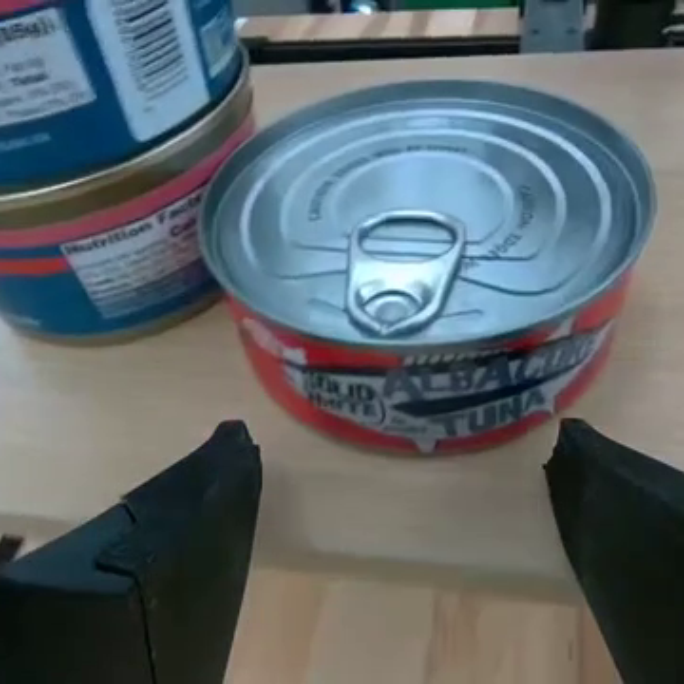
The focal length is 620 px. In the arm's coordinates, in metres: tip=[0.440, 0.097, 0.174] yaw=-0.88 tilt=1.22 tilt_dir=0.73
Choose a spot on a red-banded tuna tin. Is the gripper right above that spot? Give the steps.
Red-banded tuna tin: at (430, 285)
Going straight down, the gripper lands at: (402, 455)
Gap right in the image ≈ 0.008 m
Gap up in the image ≈ 0.016 m
Image right, in the arm's axes = (cos(yaw), sin(yaw)) = (cos(-0.88), sin(-0.88)) = (0.637, -0.771)
Image up, in the arm's axes = (-sin(yaw), cos(yaw)) = (0.771, 0.637)
Move = gap right × image right + gap up × image up = 0.008 × (0.637, -0.771) + 0.016 × (0.771, 0.637) = (0.017, 0.004) m
Goal = tip + move = (0.440, 0.097) + (0.017, 0.004) = (0.457, 0.101) m
Length of the move = √(0.017² + 0.004²) = 0.017 m
Lined up (within 0.02 m)? 0.017 < 0.02, so yes
